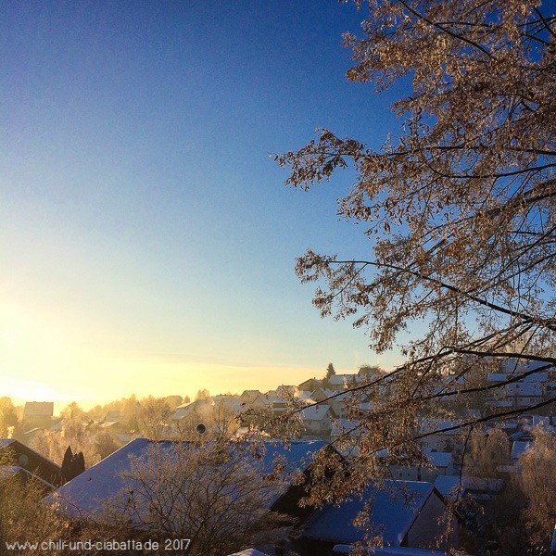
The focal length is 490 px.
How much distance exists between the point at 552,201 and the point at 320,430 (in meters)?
60.3

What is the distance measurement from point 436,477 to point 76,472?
26982 millimetres

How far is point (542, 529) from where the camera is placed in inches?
1003

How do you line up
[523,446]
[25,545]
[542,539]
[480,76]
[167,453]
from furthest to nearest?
[523,446] > [542,539] > [167,453] > [25,545] > [480,76]

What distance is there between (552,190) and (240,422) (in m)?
4.86

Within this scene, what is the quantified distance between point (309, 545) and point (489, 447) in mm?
30623

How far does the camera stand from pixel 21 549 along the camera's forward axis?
803 centimetres

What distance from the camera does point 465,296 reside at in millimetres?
6023

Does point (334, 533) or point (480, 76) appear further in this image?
point (334, 533)

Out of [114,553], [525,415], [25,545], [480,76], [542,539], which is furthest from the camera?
[525,415]

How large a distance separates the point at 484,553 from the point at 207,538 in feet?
56.8

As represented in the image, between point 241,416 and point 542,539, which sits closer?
point 241,416

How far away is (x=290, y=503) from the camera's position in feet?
48.5

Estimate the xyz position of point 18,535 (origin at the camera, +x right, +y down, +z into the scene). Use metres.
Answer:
(-4.61, 4.58, 8.75)

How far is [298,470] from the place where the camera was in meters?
7.23

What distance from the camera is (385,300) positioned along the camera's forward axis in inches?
273

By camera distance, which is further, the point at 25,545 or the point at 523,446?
the point at 523,446

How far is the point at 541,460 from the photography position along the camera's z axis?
1254 inches

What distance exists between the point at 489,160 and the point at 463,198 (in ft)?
2.49

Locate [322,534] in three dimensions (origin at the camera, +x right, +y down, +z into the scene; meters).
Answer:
(1.39, 7.92, 15.19)

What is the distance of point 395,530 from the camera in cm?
1508

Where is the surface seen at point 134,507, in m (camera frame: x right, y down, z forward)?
(-3.20, 5.12, 10.98)

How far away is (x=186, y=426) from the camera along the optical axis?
15250mm
